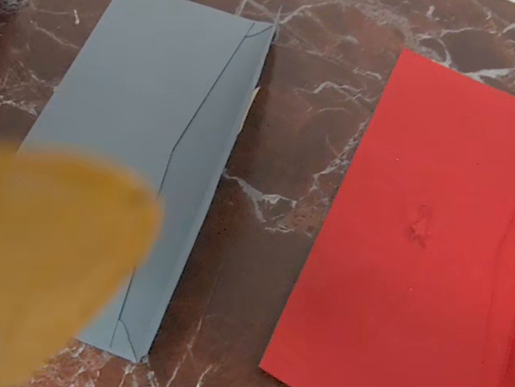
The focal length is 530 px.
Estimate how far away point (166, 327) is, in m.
0.263
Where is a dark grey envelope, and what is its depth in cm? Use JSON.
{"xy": [151, 99], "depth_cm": 32.2}
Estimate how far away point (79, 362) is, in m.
0.253
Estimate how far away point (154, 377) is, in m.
0.252
